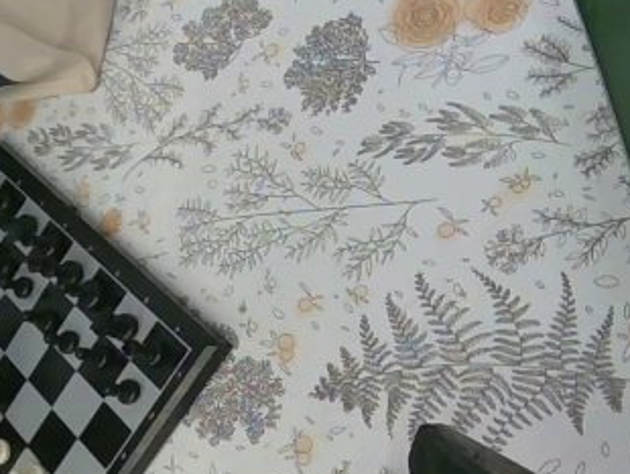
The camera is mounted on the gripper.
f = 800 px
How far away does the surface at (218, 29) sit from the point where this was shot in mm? 546
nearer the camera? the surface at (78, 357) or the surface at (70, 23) surface at (78, 357)
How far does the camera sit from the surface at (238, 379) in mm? 467
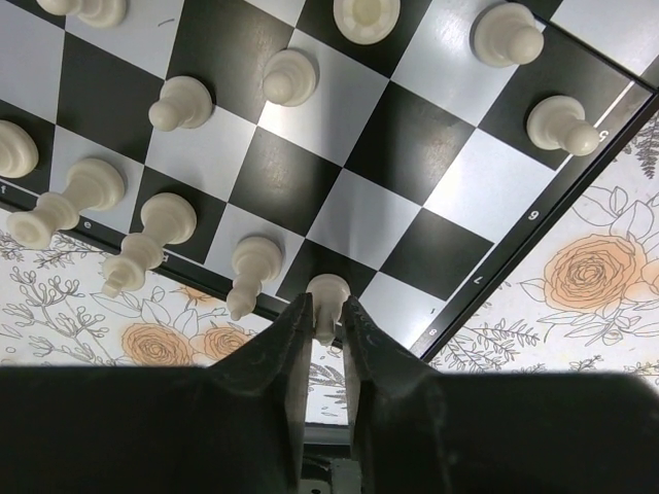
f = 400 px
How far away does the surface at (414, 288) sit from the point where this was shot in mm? 161
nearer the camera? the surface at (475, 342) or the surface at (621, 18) surface at (621, 18)
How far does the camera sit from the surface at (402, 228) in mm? 147
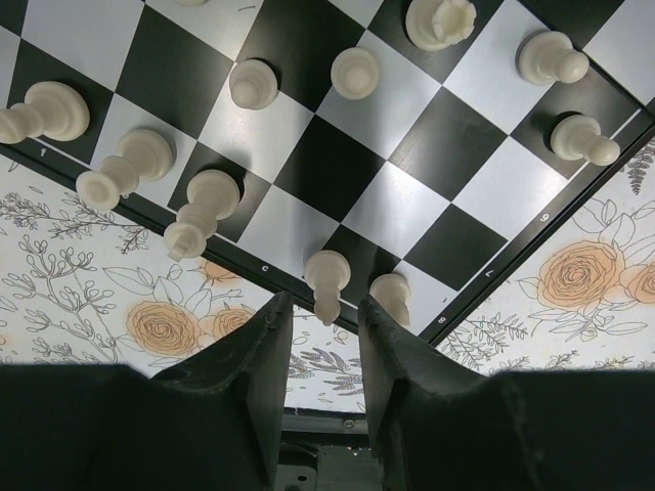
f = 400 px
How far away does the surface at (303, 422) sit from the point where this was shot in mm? 257
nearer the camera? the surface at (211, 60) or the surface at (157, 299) surface at (211, 60)
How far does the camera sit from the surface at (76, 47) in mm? 131
